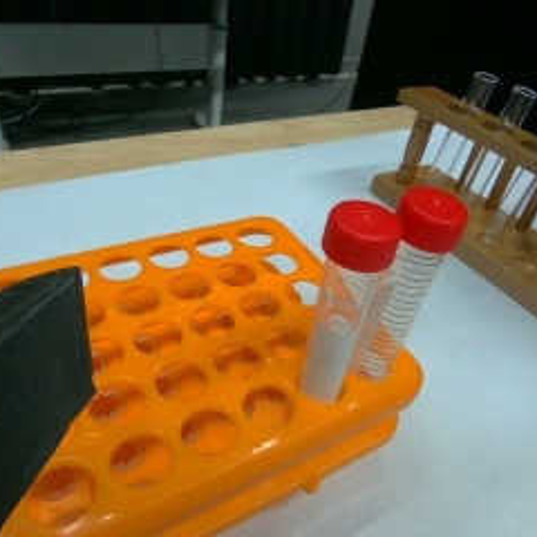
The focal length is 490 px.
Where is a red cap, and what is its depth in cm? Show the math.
Location: (363, 229)
Endpoints: (325, 227), (397, 245)
Span in pixels = √((397 − 325)² + (245 − 227)²) = 74 px
True span ≈ 2.0 cm
Distance = focal length × true span ÷ span in pixels = 490 × 2.0 ÷ 74 = 13.2 cm
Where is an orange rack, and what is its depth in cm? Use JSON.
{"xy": [198, 439], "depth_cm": 16.2}
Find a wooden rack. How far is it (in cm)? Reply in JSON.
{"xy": [531, 265], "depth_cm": 32.3}
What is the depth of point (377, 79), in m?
1.464
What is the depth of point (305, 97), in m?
2.354
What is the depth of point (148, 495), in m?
0.137
